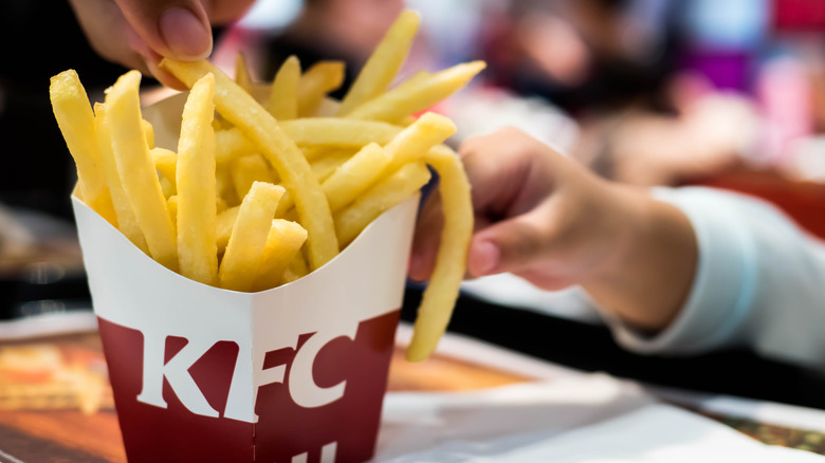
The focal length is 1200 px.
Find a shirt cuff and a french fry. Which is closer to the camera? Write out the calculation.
Shirt cuff: pixel (710, 278), depth: about 43.3 cm
French fry: pixel (444, 255), depth: about 31.9 cm
Depths: 31.9 < 43.3
Closer to the camera: french fry
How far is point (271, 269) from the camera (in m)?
0.285
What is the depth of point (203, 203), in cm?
27.4
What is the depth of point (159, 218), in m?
0.278
